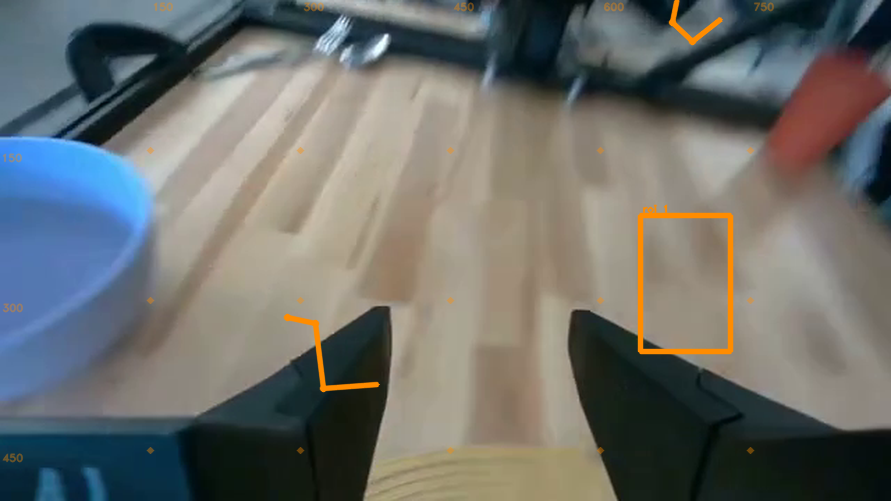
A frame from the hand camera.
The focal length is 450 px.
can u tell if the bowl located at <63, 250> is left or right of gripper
left
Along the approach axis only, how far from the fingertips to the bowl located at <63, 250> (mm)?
155
